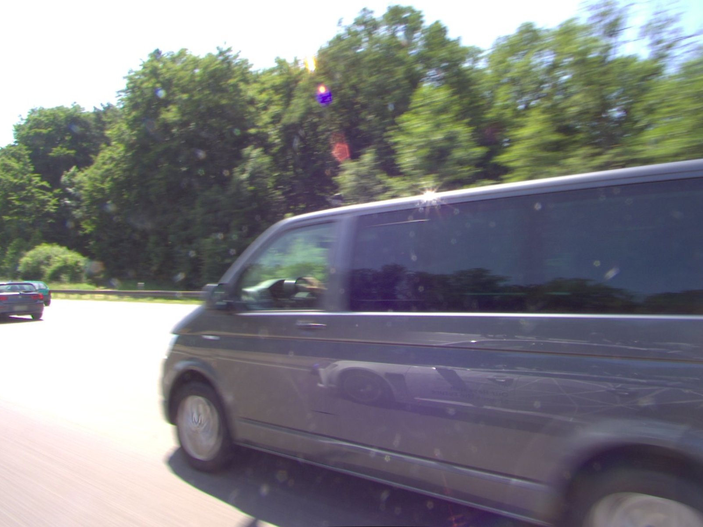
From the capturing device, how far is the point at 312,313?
2.49m

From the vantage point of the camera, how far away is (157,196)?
52123 millimetres

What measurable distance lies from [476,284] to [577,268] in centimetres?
47

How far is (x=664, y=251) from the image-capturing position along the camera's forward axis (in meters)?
1.77

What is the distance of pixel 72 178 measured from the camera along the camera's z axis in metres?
63.1

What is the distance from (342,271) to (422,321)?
65cm

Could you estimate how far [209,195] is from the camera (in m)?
44.3

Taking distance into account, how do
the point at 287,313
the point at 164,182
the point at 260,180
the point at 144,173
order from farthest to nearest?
the point at 144,173 > the point at 164,182 > the point at 260,180 > the point at 287,313

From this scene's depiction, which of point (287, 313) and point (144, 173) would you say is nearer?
point (287, 313)

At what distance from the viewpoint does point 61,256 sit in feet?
167

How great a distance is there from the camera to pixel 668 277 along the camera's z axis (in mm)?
1676

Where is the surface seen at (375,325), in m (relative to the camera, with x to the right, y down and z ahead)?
(0.14, 0.34, 2.45)

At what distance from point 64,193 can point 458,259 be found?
3119 inches

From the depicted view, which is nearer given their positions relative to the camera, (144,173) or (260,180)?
(260,180)

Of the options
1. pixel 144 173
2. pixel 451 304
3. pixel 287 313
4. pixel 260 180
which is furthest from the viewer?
pixel 144 173

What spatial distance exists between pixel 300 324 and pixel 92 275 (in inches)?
2195

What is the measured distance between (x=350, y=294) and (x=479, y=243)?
34.4 inches

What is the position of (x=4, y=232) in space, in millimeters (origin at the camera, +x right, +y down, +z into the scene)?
(-51146, -4417, 66939)

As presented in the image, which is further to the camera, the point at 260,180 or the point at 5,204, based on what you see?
the point at 5,204

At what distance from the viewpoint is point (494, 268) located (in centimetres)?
215

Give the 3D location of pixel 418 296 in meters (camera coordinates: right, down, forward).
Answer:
(0.47, 0.22, 2.97)

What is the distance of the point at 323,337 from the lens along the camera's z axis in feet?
8.81

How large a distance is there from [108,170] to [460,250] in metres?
56.0
